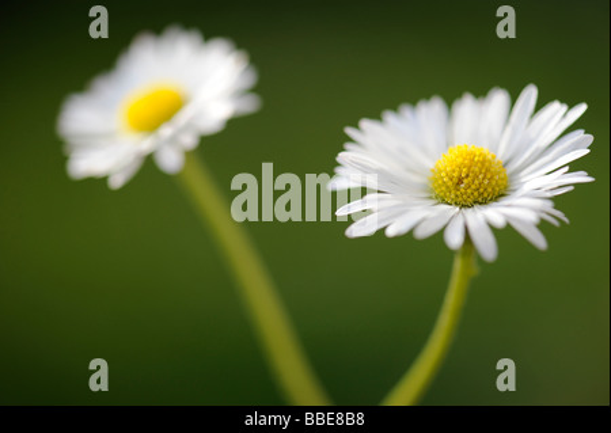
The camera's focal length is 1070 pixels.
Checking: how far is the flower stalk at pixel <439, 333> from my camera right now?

91 mm

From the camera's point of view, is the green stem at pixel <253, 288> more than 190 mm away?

nope

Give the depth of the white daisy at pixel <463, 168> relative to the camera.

94 mm

